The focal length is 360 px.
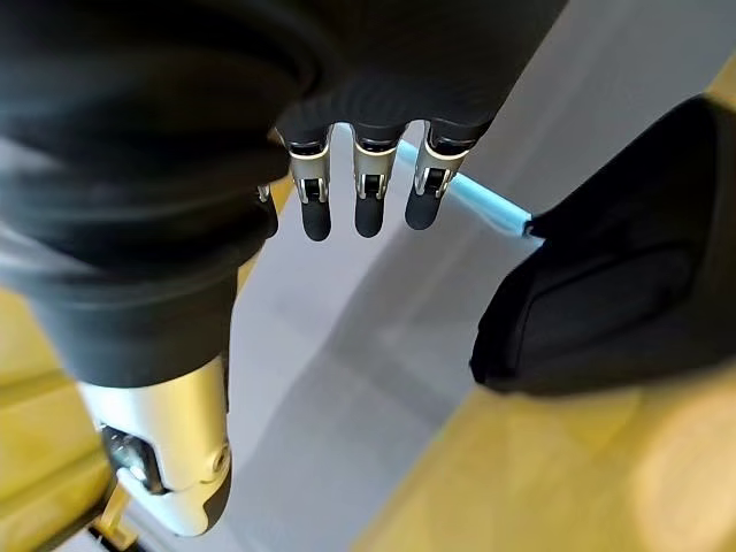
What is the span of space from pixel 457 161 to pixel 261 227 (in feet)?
0.323

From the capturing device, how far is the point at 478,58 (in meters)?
0.069

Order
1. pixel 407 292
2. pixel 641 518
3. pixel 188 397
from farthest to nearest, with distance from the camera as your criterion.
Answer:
pixel 407 292
pixel 641 518
pixel 188 397

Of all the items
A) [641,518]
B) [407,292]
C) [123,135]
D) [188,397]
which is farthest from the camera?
[407,292]

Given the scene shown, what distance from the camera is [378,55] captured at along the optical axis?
6.4 cm

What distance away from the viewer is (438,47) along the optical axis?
0.065m

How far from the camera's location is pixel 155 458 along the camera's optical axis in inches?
2.78

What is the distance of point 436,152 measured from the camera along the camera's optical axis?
13.2cm

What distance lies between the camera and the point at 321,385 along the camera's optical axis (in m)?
0.789

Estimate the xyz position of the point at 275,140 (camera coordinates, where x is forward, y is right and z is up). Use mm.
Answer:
(64, -13, 27)

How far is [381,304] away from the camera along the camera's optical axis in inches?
29.84

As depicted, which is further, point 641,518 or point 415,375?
point 415,375

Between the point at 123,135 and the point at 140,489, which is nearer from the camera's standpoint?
the point at 123,135

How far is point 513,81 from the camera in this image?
7.9 centimetres

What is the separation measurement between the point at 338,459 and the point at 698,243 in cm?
75.0

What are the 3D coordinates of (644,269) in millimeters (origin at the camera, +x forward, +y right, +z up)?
(200, 161, 13)

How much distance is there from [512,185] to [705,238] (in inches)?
20.27

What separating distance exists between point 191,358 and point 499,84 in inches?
3.28

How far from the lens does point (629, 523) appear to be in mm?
188

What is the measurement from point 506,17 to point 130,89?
60 mm

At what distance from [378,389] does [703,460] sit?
61.0cm

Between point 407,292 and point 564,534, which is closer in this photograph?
point 564,534

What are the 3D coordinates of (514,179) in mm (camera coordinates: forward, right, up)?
(654, 295, 204)
